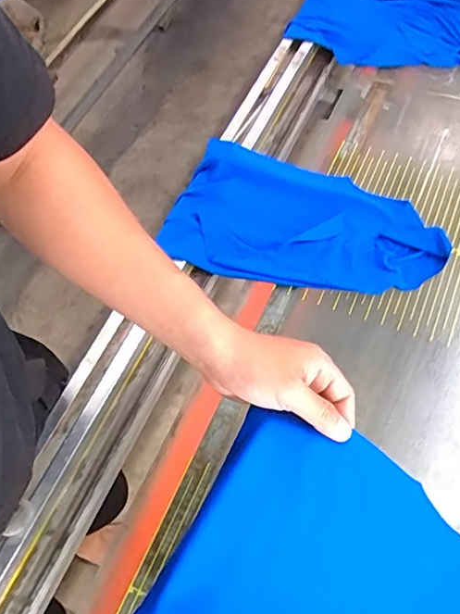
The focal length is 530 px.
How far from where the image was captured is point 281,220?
27.85 inches

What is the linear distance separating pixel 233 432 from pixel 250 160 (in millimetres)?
367

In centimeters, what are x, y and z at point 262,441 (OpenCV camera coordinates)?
(2.6, 10.9, 42.5)

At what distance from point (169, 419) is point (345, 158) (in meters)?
0.873

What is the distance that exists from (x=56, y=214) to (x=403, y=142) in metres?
0.580

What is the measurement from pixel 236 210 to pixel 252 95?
8.89 inches

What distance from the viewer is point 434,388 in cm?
58.8

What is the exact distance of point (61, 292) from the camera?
1634mm

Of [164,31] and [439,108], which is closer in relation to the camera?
[439,108]

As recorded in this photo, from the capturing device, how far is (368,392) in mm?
585

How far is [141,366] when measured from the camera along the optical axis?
63.1 centimetres

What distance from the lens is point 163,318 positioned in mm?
432

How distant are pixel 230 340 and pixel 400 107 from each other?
1.906 feet

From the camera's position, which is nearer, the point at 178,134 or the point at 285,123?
the point at 285,123

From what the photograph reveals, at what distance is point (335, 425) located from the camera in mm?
424

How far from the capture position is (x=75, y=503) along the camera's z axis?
561mm

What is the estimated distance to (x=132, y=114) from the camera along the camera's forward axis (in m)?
2.013

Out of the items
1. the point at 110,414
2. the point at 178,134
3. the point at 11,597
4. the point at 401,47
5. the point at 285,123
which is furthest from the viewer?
the point at 178,134

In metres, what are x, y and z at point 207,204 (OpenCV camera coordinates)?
(-0.029, -0.135, 0.706)

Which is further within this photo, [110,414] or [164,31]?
[164,31]

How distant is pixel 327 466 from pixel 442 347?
0.267m

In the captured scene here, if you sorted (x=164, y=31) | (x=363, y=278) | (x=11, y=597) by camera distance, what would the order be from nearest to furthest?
(x=11, y=597)
(x=363, y=278)
(x=164, y=31)

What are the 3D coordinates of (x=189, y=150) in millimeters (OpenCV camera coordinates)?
(-142, -547, 1891)
